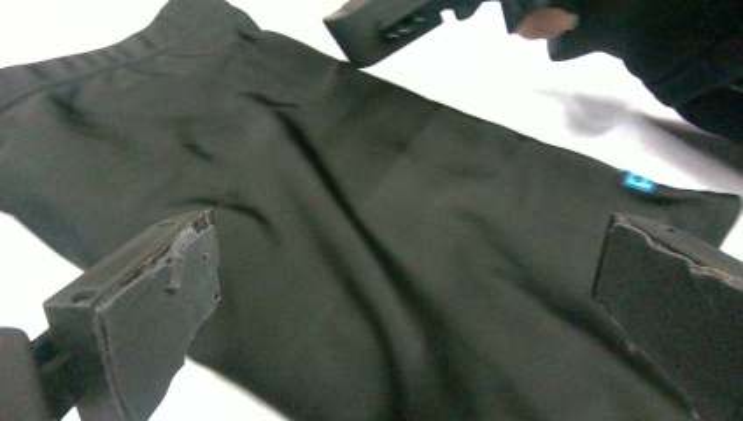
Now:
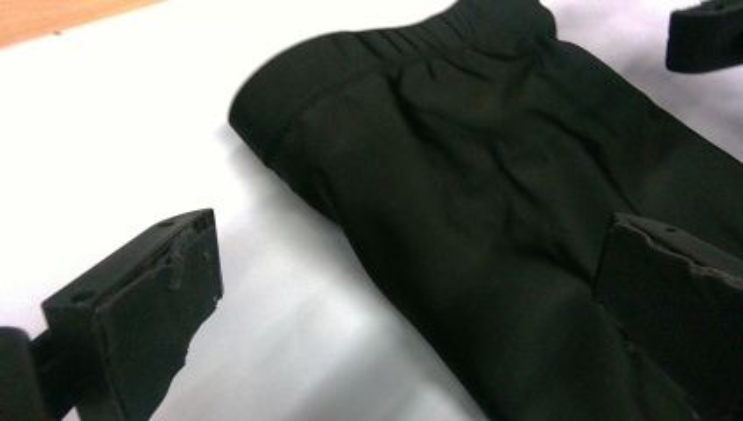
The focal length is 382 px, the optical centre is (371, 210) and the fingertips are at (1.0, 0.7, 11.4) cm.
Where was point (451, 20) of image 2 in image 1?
[146, 35]
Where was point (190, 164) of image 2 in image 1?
out of view
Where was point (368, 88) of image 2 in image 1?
[33, 106]
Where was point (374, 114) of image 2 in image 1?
[36, 126]
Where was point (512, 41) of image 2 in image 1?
[210, 40]
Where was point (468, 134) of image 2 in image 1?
[154, 124]
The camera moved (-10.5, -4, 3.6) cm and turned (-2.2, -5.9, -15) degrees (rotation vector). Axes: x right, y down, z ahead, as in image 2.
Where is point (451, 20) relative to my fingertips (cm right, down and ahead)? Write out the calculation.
Match in image 1: (146, 35)
Lens distortion: small
With the camera's turn undone = (146, 35) rotated by (2.2, 5.9, 15) degrees = (244, -21)
Shift in x = 244 - 451 = -207 px
Pixels from centre = 244 - 371 = -127 px
Depth = (focal length * move right - pixels from centre * move ahead) / shift = (382 * (-10.5) - (-127) * 3.6) / (-207) = (-4011 - (-457.2)) / (-207) = -3553.8 / (-207) = 17.2 cm
Right of the camera = (x - centre x) * depth / focal length = (451 - 371) * 17.2 / 382 = 3.6 cm
Down from the camera = (y - centre y) * depth / focal length = (20 - 210) * 17.2 / 382 = -8.6 cm
From the fingertips = (right, down, depth) - fingertips = (3.6, -8.6, 17.2) - (1.0, 0.7, 11.4) = (2.6, -9.3, 5.8) cm
Would closing now pinch that exact spot? no
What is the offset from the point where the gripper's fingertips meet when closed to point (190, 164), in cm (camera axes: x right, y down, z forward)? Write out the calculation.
Match in image 1: out of view, so can't triangulate
Estimated depth ~ 15.0 cm
Right of the camera = (x - centre x) * depth / focal length = (190 - 371) * 15.0 / 382 = -7.1 cm
Down from the camera = (y - centre y) * depth / focal length = (164 - 210) * 15.0 / 382 = -1.8 cm
From the fingertips = (right, down, depth) - fingertips = (-7.1, -1.8, 15.0) - (1.0, 0.7, 11.4) = (-8.1, -2.5, 3.6) cm
Would closing now pinch that exact spot? no
